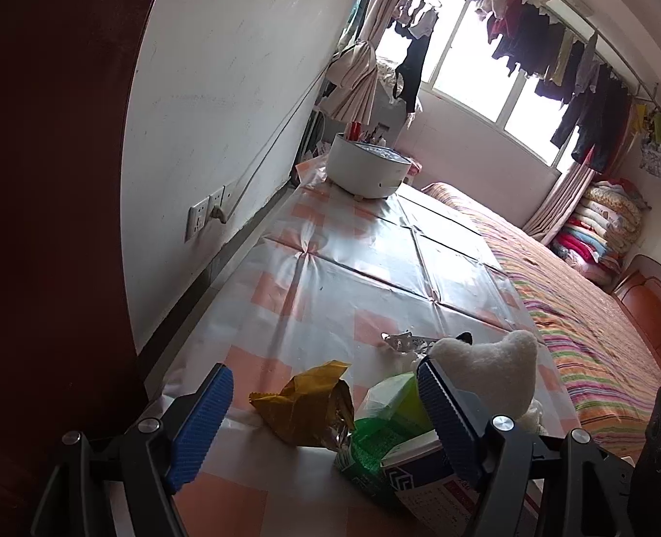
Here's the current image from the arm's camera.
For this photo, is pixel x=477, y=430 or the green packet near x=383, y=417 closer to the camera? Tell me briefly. It's pixel x=477, y=430.
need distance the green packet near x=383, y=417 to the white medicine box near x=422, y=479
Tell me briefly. roughly 67 millimetres
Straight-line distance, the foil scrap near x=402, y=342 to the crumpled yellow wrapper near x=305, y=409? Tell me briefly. The distance is about 169 millimetres.
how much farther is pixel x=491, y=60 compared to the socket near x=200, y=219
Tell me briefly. The gap is 1169 millimetres.
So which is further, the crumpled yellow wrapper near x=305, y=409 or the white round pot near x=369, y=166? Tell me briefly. It's the white round pot.
